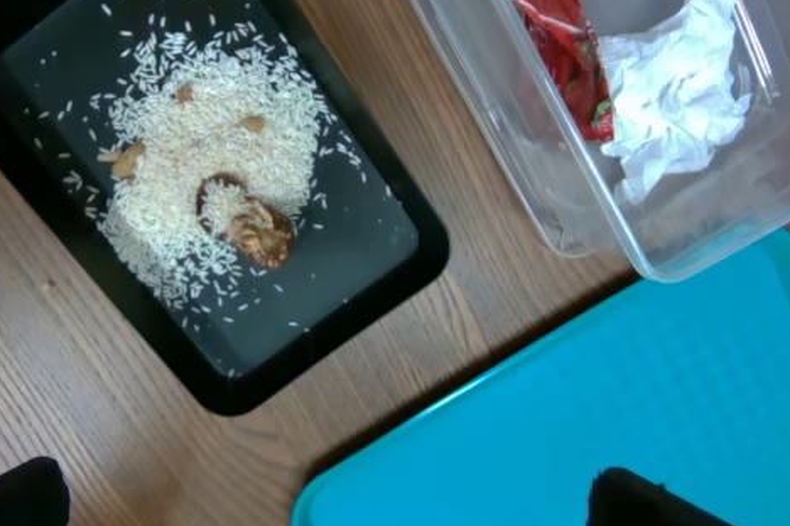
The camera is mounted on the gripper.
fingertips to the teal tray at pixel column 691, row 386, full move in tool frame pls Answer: Right: 26.8 centimeters, down: 16.8 centimeters, forward: 26.4 centimeters
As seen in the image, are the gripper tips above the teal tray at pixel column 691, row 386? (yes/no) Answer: No
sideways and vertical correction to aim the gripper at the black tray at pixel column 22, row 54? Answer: Left: 18.3 centimeters, up: 5.9 centimeters
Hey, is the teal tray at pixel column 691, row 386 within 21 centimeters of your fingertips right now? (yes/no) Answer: No
